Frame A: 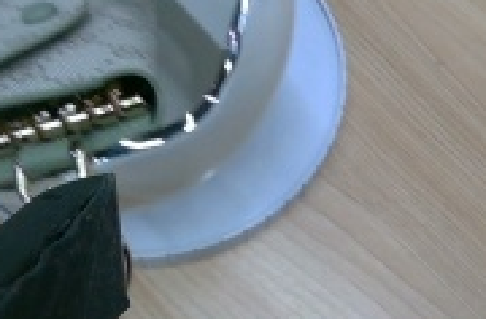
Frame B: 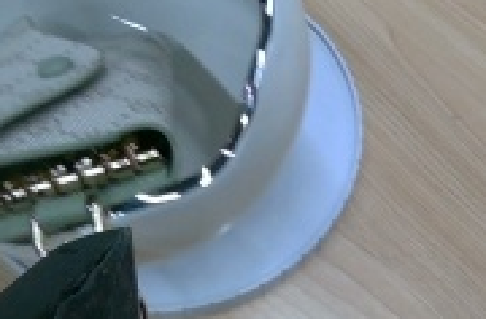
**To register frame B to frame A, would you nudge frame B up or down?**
up

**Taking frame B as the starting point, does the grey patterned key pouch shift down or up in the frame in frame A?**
up

